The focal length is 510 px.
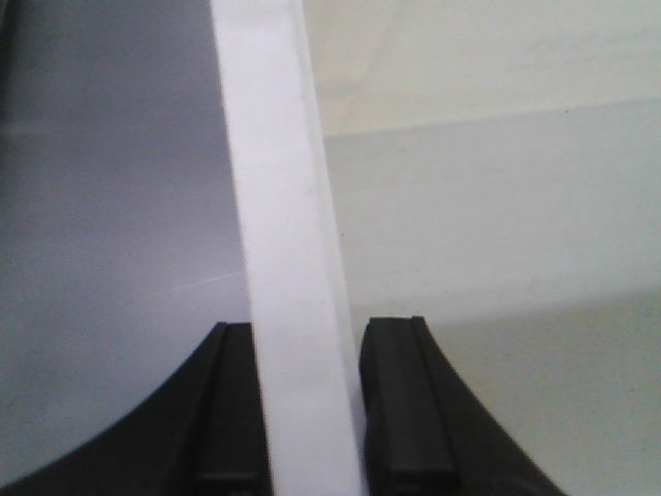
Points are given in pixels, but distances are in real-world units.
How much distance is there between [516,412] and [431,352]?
22.1 centimetres

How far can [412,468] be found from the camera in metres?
0.07

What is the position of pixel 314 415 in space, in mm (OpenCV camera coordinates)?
(-1, 31, 82)

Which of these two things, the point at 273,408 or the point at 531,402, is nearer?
the point at 273,408

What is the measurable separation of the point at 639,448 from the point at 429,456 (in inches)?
11.06

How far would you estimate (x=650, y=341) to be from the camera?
11.99 inches

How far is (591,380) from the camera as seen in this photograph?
0.969 feet

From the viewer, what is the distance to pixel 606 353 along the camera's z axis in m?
0.30

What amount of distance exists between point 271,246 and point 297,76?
0.03 meters

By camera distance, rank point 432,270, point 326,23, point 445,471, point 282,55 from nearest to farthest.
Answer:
point 445,471 < point 282,55 < point 326,23 < point 432,270

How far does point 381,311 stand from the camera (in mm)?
292

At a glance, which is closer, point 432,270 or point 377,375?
point 377,375

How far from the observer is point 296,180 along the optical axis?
95 millimetres

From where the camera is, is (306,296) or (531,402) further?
(531,402)

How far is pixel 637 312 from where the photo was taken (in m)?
0.31

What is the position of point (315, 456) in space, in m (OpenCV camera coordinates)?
(0.000, 0.036, 0.080)

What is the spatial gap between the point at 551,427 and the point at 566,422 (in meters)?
0.01

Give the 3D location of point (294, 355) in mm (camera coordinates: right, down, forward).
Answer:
(-4, 22, 86)

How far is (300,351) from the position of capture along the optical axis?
0.282 feet

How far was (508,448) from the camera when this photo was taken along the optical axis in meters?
0.07

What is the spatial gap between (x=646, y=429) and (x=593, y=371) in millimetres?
40

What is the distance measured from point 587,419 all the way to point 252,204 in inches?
10.95

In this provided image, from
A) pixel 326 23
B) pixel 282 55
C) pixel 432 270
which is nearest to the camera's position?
pixel 282 55
